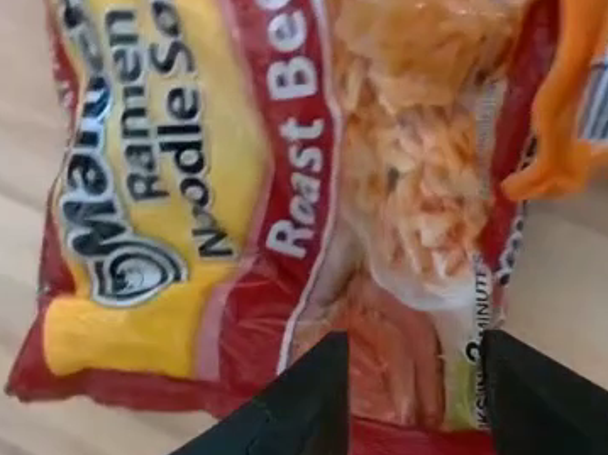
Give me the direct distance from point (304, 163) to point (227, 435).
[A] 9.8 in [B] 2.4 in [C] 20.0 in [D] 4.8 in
B
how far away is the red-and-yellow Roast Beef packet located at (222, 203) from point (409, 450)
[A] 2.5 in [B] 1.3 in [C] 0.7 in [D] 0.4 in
A
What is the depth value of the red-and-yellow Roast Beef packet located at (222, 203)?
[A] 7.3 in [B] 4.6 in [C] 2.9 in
B
